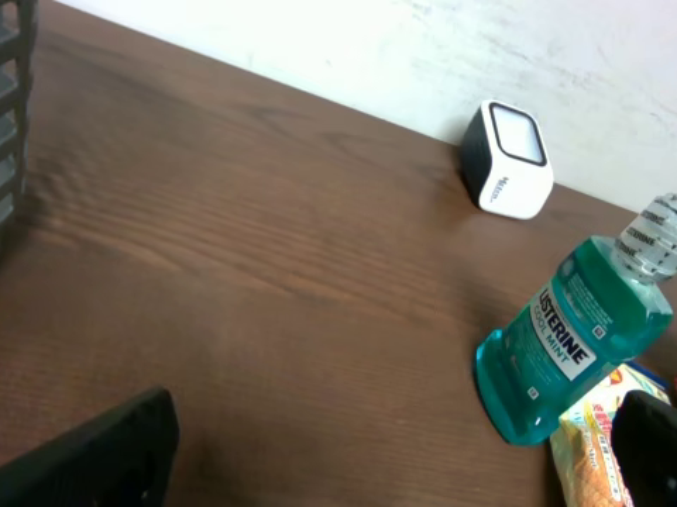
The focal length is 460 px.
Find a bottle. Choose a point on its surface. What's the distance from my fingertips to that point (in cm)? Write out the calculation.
Where the fingertips would meet: pixel (388, 417), depth ≈ 9.5 cm
Bottle: pixel (594, 317), depth ≈ 24.4 cm
Ahead = object depth − fingertip depth = 24.4 − 9.5 = 14.9 cm
Right of the fingertips ≈ 10.9 cm
Down from the fingertips ≈ 0.0 cm
Distance = √(ahead² + right² + down²) = √(14.9² + 10.9² + 0.0²) = 18.5 cm
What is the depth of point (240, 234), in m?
0.343
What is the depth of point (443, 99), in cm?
59.5
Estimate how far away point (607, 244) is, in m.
0.250
